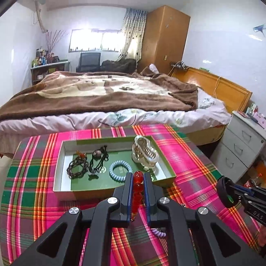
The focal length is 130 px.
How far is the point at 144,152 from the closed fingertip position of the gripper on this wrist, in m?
0.18

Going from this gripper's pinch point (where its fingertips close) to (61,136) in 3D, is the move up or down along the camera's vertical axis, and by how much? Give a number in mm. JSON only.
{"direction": "up", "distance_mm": 37}

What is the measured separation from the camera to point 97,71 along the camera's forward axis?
7.399 ft

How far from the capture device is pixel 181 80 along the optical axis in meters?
1.86

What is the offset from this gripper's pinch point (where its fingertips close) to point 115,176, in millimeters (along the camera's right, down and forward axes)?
(-44, 44, 124)

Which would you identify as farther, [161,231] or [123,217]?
[161,231]

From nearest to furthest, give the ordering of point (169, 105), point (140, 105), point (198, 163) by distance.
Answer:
point (198, 163), point (140, 105), point (169, 105)

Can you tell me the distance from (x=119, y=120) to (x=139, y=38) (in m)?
2.48

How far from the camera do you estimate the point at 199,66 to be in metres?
1.57

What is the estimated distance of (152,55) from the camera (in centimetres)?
188.9

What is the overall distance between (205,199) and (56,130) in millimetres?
610

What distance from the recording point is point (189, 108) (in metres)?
0.89

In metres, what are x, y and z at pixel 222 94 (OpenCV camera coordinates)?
(1.059, -0.490, 1.179)

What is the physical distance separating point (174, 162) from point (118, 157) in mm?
151

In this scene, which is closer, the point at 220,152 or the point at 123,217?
the point at 123,217

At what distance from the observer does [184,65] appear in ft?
5.68

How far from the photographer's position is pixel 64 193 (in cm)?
17.6

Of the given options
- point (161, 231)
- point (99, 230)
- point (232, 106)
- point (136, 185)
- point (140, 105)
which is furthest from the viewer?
point (232, 106)

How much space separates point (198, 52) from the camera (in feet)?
5.01

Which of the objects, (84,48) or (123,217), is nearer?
(123,217)

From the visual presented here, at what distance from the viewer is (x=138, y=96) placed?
3.086 ft

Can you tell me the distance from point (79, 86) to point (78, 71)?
1.63 metres

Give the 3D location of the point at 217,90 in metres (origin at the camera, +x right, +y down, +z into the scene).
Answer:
(1.038, -0.559, 1.248)

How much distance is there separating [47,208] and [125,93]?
886mm

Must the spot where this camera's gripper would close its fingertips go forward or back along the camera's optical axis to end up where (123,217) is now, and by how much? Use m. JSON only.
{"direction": "back", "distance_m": 0.062}

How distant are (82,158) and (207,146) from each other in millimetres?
1175

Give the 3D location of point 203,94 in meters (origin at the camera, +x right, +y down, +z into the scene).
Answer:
(0.758, -0.432, 1.174)
